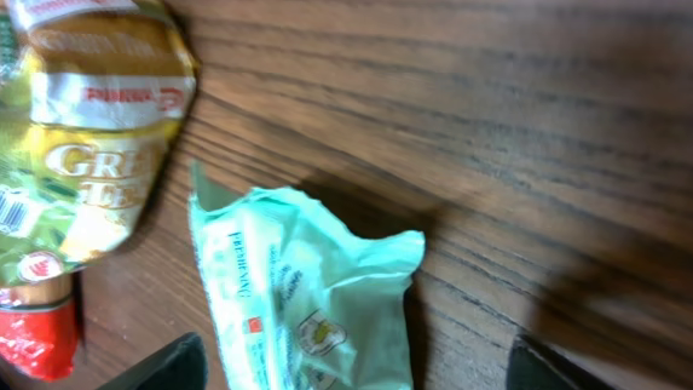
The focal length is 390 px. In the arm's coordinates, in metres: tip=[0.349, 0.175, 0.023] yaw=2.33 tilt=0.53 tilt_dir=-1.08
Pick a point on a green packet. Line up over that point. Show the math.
Green packet: at (307, 284)
Where the gripper would land: (375, 331)
Gap right in the picture ≈ -0.015 m
Gap up in the picture ≈ 0.014 m
Picture right, in the arm's axes = (cos(yaw), sin(yaw)) = (cos(2.33), sin(2.33)) = (-0.688, 0.725)
Picture up, in the arm's axes = (-sin(yaw), cos(yaw)) = (-0.725, -0.688)
Move = gap right · picture right + gap up · picture up = -0.015 · (-0.688, 0.725) + 0.014 · (-0.725, -0.688) = (0.000, -0.021) m
New position = tip + move = (0.349, 0.175) + (0.000, -0.021) = (0.349, 0.154) m
Distance to move = √(0.000² + (-0.021)²) = 0.021 m
Lined up to begin with (within 0.02 m)? 0.021 ≥ 0.02, so no
